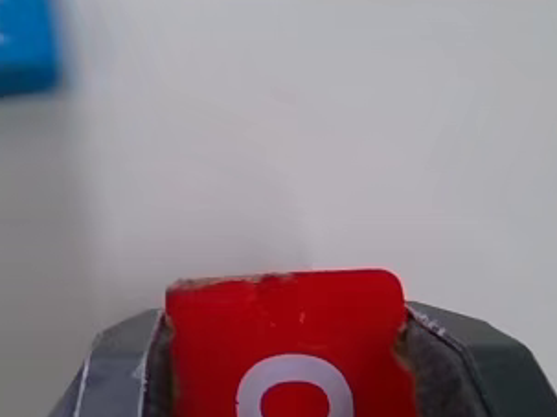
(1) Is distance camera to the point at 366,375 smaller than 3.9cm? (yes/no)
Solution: no
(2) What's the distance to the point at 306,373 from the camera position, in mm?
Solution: about 96mm
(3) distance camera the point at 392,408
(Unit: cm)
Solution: about 9.4cm
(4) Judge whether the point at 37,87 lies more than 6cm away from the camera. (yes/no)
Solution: yes
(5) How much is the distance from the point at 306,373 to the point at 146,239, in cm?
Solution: about 4.4cm
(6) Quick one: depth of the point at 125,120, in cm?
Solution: about 13.8cm
